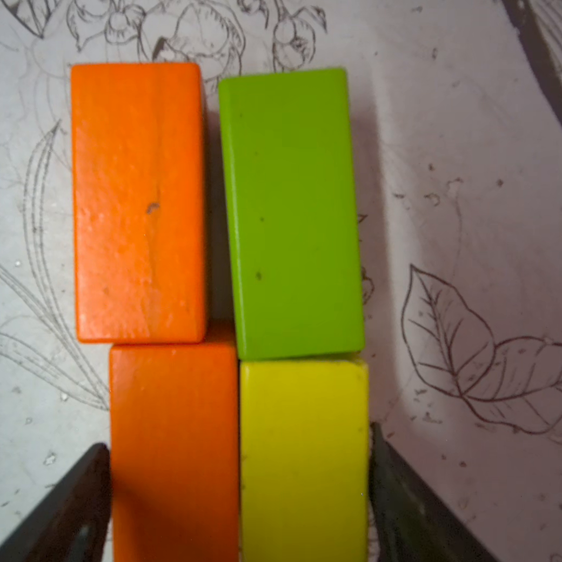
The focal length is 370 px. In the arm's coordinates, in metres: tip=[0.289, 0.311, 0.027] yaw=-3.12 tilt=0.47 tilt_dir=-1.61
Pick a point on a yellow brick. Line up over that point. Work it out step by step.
Yellow brick: pixel (303, 468)
Going straight down, the gripper lands at: (239, 465)
Error right in the picture ≈ 0.014 m
Error up in the picture ≈ 0.006 m
Picture right, in the arm's axes = (cos(yaw), sin(yaw)) = (cos(-3.12), sin(-3.12)) = (-1.000, -0.022)
Picture up, in the arm's axes = (-sin(yaw), cos(yaw)) = (0.022, -1.000)
Move = error right * picture right + error up * picture up = 0.014 * (-1.000, -0.022) + 0.006 * (0.022, -1.000) = (-0.014, -0.006) m
Target = tip + move = (0.289, 0.311) + (-0.014, -0.006) = (0.275, 0.305) m
Distance to move = sqrt((-0.014)^2 + (-0.006)^2) = 0.015 m
Lined up before moving (within 0.02 m)? 0.015 < 0.02, so yes
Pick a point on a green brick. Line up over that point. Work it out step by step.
Green brick: pixel (294, 214)
Going straight down, the gripper lands at: (239, 465)
Error right in the picture ≈ 0.011 m
Error up in the picture ≈ 0.060 m
Picture right, in the arm's axes = (cos(yaw), sin(yaw)) = (cos(-3.12), sin(-3.12)) = (-1.000, -0.022)
Picture up, in the arm's axes = (-sin(yaw), cos(yaw)) = (0.022, -1.000)
Move = error right * picture right + error up * picture up = 0.011 * (-1.000, -0.022) + 0.060 * (0.022, -1.000) = (-0.010, -0.060) m
Target = tip + move = (0.289, 0.311) + (-0.010, -0.060) = (0.279, 0.251) m
Distance to move = sqrt((-0.010)^2 + (-0.060)^2) = 0.061 m
Lined up before moving (within 0.02 m)? 0.061 >= 0.02, so no
